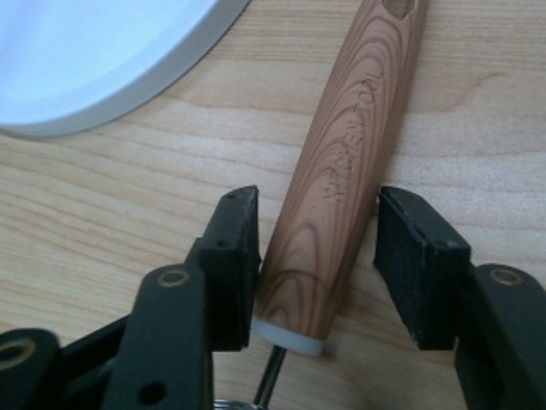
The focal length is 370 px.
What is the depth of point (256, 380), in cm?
11.5
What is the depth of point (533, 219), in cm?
10.0
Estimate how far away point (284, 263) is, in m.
0.083
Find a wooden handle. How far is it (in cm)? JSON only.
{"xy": [325, 216], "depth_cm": 9.2}
